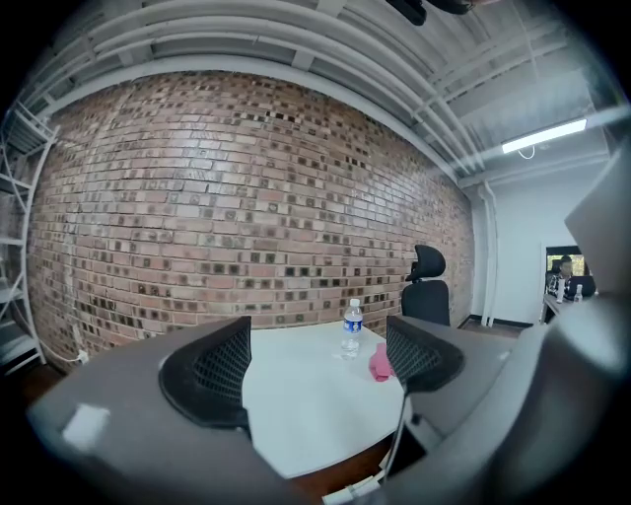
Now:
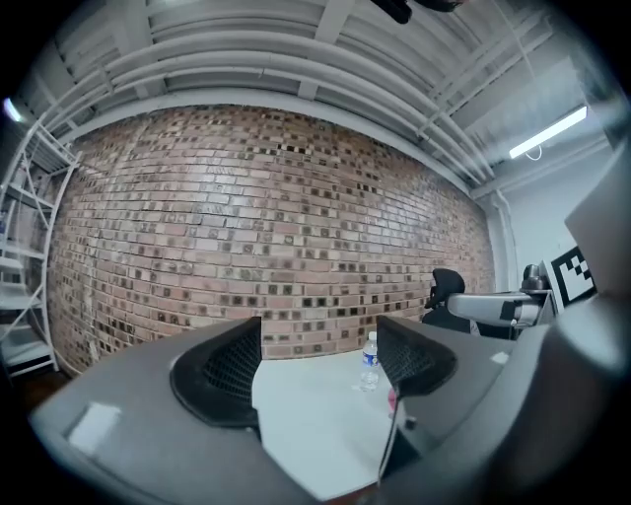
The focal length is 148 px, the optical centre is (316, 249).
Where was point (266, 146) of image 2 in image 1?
[254, 112]
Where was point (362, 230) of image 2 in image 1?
[348, 203]
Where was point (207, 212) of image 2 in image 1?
[189, 178]
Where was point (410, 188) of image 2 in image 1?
[399, 168]
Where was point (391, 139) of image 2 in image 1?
[385, 118]
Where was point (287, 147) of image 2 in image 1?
[276, 114]
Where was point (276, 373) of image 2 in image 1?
[260, 345]
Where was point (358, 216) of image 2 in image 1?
[345, 189]
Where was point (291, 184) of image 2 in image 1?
[277, 152]
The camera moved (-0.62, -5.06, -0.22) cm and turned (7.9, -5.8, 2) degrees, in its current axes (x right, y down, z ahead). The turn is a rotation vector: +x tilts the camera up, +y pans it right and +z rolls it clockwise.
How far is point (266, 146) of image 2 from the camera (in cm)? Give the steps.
Match in image 1: (254, 112)
Lens distortion: too large to triangulate
Depth by eye ≈ 76.5 cm
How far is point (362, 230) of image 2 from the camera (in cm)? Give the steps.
Match in image 1: (348, 203)
Lens distortion: small
Without the rotation = (348, 203) rotated by (-7.9, 5.8, -2) degrees = (361, 222)
Disparity in y = 222 − 230 = -8 px, too small to triangulate
Depth by eye ≈ 85.5 cm
